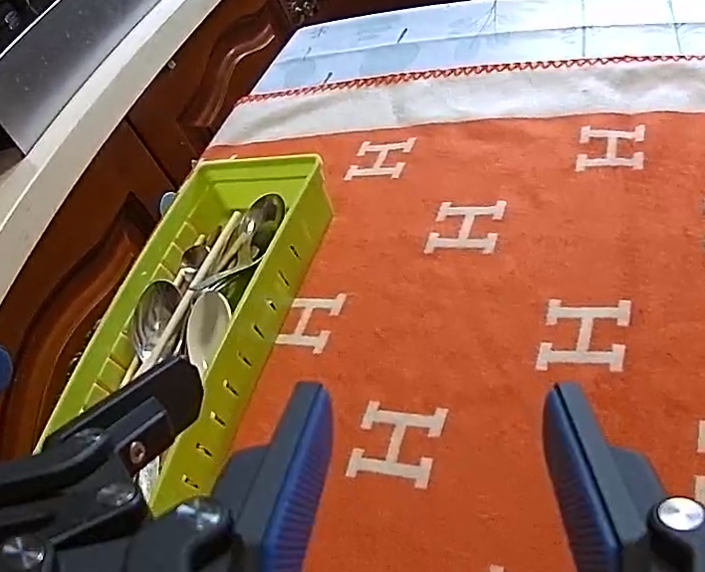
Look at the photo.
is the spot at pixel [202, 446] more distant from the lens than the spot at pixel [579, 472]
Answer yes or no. yes
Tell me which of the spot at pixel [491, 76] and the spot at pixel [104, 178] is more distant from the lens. Looks like the spot at pixel [104, 178].
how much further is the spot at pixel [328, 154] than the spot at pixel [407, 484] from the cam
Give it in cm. 19.4cm farther.
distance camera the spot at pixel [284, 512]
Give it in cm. Roughly 9.0cm from the viewpoint.
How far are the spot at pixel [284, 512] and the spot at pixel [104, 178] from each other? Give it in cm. Somewhere around 54.9cm.
